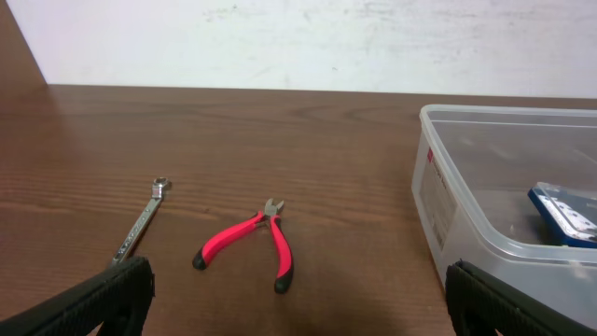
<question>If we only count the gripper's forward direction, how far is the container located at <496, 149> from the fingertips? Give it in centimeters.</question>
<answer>22.8 cm</answer>
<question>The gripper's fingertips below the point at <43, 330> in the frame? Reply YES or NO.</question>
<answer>NO</answer>
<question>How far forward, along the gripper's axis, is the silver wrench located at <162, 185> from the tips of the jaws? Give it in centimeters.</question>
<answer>22.9 cm</answer>
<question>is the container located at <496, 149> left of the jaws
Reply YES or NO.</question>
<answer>NO</answer>
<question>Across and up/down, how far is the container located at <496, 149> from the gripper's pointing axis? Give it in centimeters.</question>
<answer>Right 21.0 cm and down 5.2 cm</answer>
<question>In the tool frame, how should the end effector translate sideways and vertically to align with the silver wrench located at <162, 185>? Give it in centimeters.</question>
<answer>Left 15.8 cm and down 9.7 cm</answer>
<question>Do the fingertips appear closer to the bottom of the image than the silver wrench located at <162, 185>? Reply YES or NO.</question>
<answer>YES</answer>
